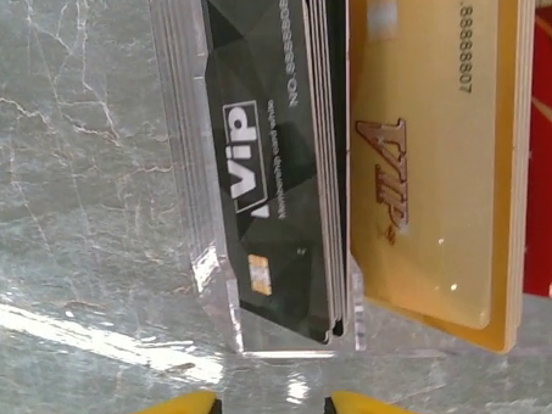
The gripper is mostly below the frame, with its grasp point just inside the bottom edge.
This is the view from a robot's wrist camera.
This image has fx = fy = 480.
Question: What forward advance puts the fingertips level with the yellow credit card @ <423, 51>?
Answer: Roughly 4.3 centimetres ahead of the tips.

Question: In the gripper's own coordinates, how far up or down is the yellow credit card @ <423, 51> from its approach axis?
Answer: It's 6.3 centimetres up.

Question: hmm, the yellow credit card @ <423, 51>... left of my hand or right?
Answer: Right, no doubt.

